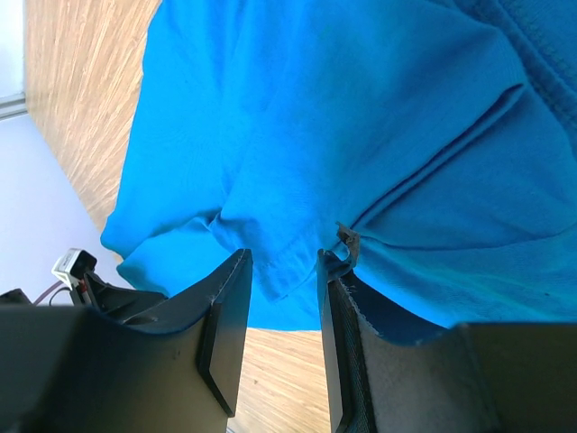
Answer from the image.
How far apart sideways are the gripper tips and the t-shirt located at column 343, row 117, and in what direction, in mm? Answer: 23 mm right
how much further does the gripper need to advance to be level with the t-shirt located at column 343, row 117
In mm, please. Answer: 36 mm
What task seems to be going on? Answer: Folding or straightening a garment
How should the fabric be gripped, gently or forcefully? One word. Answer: Gently
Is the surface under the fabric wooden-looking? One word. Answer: Yes
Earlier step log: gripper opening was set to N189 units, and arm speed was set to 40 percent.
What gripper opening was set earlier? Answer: The gripper opening was set to N189 units.
